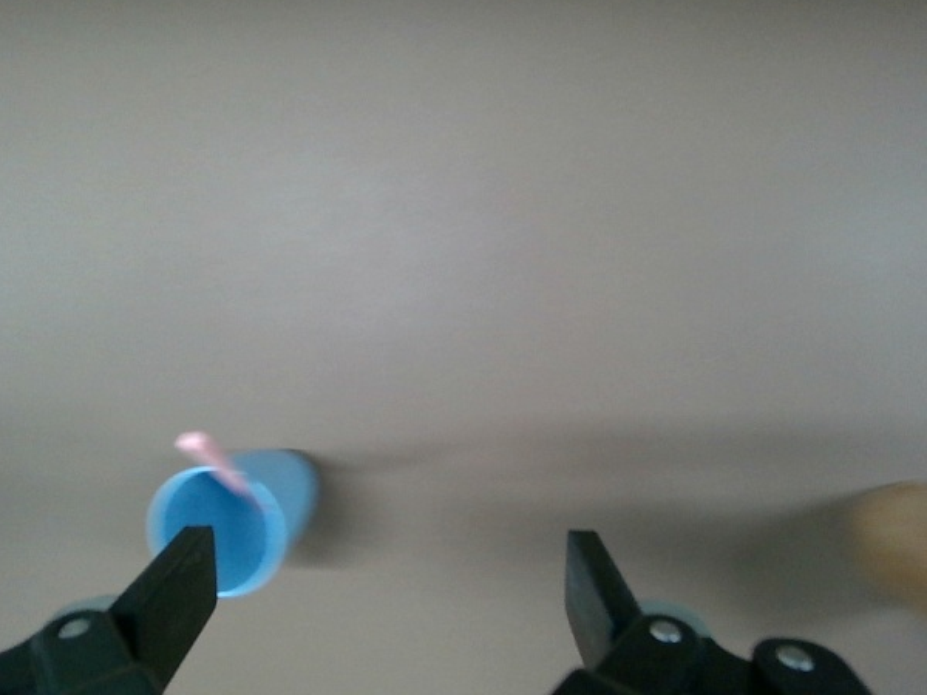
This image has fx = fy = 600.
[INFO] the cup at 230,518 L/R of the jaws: left
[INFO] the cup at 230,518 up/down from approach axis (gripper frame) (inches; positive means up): -4
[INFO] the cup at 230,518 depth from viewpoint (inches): 16
